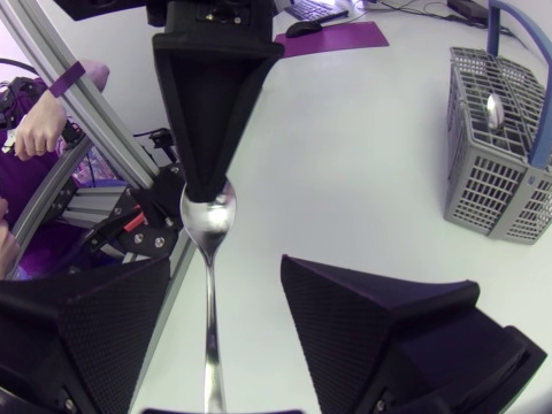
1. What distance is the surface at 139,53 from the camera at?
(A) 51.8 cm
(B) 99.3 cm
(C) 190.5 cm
B
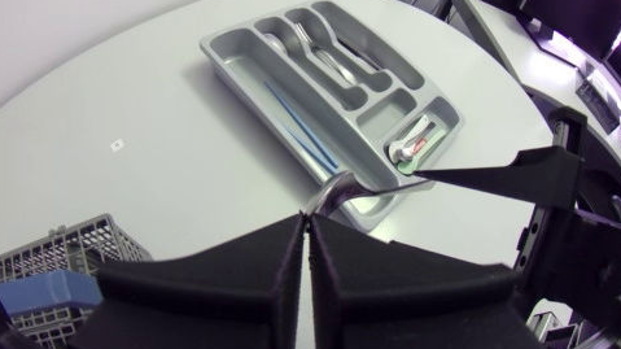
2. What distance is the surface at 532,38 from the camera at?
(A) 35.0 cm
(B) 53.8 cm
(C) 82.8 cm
C
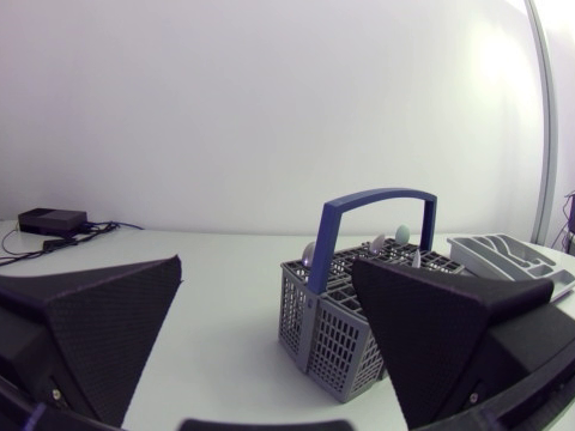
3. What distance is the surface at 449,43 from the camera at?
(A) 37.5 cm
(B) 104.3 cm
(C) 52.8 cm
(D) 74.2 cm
D
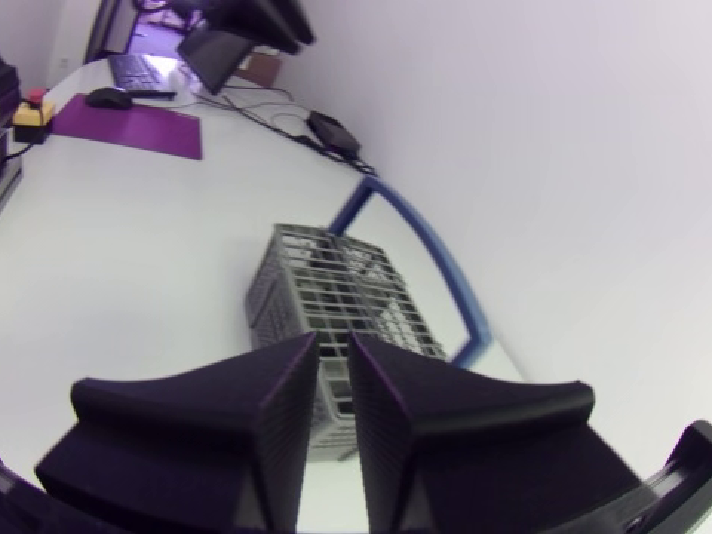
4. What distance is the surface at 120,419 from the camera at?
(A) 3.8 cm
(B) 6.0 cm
A
